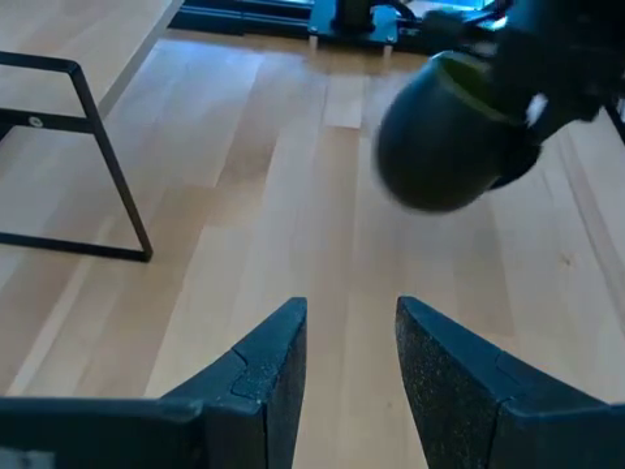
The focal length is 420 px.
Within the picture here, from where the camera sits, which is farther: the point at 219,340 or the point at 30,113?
the point at 219,340

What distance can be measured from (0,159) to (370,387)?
1.416 ft

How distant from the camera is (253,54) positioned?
0.59 meters

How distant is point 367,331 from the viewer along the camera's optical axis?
34.3 cm

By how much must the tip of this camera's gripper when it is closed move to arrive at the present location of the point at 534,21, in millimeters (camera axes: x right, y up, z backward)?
(103, 128, -104)

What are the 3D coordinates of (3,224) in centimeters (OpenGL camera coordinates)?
(-28.5, 0.9, -38.3)

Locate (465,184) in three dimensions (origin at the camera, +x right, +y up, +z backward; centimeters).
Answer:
(10.9, 3.6, -30.1)

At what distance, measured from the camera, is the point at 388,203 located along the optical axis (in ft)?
1.42

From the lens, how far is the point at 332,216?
417mm

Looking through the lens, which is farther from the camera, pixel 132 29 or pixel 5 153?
pixel 5 153

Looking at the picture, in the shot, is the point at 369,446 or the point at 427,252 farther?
the point at 427,252

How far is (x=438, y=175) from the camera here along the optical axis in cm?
29.7

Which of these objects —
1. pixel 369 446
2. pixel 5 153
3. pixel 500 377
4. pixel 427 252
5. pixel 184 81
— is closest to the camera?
pixel 500 377

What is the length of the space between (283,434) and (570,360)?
0.35 m

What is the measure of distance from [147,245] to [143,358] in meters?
0.10

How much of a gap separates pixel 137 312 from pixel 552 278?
0.37 m

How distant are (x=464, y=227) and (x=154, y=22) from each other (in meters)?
0.33

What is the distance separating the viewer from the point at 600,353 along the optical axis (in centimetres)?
34.5

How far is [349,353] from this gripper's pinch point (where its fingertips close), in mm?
234

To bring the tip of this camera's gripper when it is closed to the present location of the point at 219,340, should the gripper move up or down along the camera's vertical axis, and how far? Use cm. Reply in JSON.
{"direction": "down", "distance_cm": 6.3}

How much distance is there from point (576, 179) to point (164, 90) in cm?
50.2

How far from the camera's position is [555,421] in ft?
0.15

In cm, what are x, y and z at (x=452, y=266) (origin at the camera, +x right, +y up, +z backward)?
(12.9, -3.0, -38.9)

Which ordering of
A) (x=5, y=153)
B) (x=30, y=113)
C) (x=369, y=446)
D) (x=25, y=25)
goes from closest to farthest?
(x=30, y=113), (x=369, y=446), (x=25, y=25), (x=5, y=153)

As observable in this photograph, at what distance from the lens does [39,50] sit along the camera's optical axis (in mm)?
295

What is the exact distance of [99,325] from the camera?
0.33 metres

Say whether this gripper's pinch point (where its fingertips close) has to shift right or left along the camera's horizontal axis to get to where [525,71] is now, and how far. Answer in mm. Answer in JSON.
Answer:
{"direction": "right", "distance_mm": 106}
